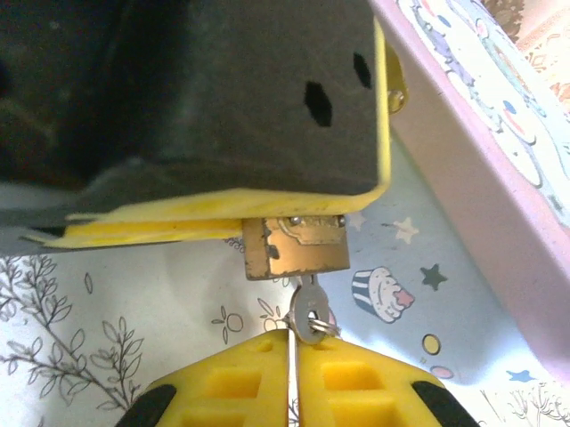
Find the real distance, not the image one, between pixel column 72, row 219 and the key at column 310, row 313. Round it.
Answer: Around 6 cm.
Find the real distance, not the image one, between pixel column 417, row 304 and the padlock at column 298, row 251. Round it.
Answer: Around 5 cm.
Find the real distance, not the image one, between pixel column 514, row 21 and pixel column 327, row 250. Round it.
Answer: Around 50 cm.
